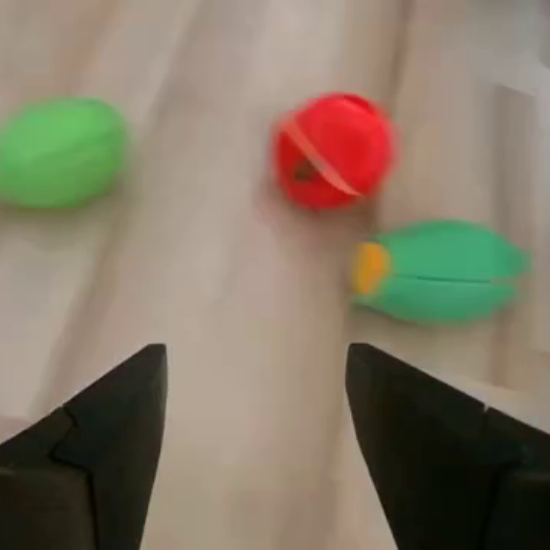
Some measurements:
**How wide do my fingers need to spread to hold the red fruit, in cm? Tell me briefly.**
About 5.8 cm, judging by the image.

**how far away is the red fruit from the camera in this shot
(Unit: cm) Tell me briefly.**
Somewhere near 23.7 cm.

